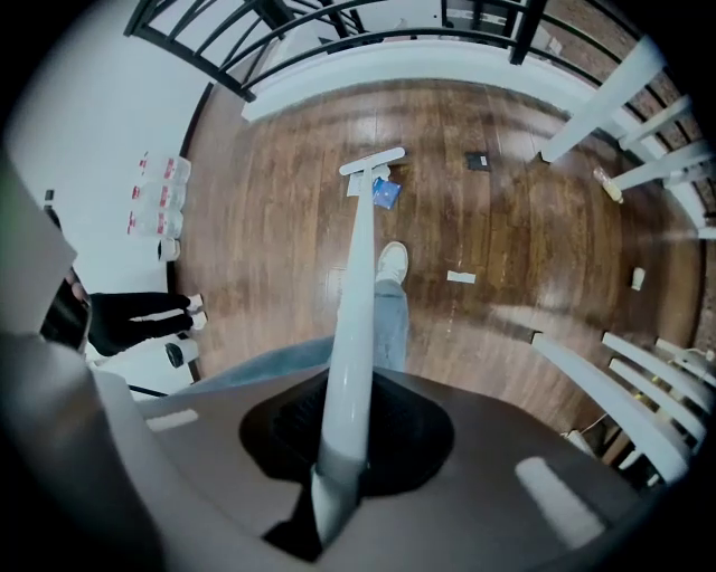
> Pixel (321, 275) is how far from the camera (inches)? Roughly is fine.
28
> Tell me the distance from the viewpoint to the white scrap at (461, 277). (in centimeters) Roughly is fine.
54
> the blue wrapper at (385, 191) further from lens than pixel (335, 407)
yes
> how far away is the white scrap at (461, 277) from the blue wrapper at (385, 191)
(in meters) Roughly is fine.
0.42
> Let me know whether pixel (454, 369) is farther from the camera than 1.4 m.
no
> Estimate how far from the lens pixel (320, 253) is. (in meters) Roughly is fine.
0.71
